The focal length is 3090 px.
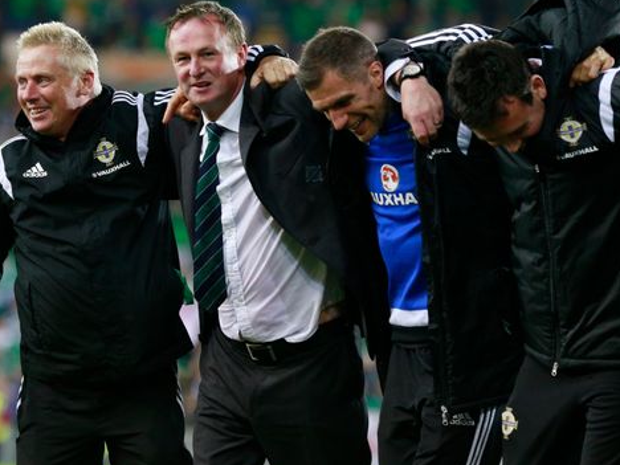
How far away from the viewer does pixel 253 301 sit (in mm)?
13706

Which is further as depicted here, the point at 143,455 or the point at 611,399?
the point at 143,455

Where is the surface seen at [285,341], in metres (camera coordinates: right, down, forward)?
(-0.11, 0.48, 13.65)

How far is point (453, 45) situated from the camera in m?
13.5

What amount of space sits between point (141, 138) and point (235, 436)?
1630 mm

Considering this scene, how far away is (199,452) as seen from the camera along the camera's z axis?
14.0m

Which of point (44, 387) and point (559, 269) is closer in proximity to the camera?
point (559, 269)

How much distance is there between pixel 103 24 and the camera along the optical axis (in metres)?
46.3

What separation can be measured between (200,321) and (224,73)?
1.26m

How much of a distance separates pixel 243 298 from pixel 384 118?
1102 mm

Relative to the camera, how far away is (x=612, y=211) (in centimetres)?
1209

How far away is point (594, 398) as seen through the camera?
12221mm

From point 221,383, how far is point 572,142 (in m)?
2.57

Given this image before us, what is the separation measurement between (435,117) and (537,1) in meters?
0.89

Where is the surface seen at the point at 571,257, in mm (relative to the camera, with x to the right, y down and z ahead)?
(1037, 100, 12251)

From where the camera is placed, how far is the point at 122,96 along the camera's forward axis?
15044mm

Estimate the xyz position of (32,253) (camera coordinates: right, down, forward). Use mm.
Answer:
(-1302, 99, 14518)

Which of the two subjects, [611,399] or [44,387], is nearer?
[611,399]

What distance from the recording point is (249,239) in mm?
13768

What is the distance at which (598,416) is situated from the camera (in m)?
12.2

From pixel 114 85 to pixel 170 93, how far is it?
30.1 metres
